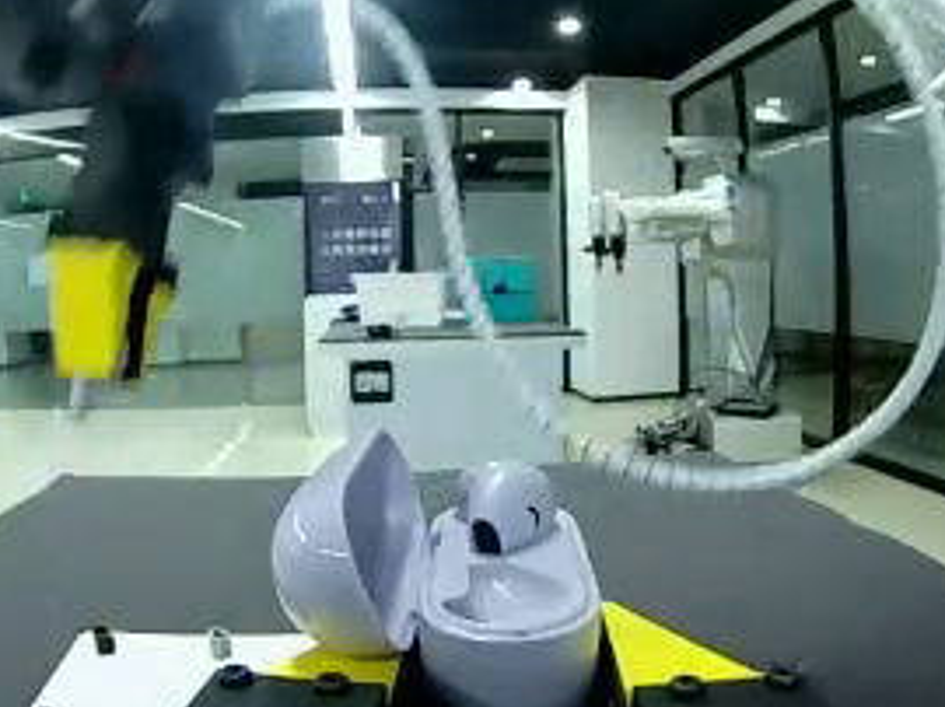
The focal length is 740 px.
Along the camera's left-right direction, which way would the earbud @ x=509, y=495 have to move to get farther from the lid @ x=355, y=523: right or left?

right

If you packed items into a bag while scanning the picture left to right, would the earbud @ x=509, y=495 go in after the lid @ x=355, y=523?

yes

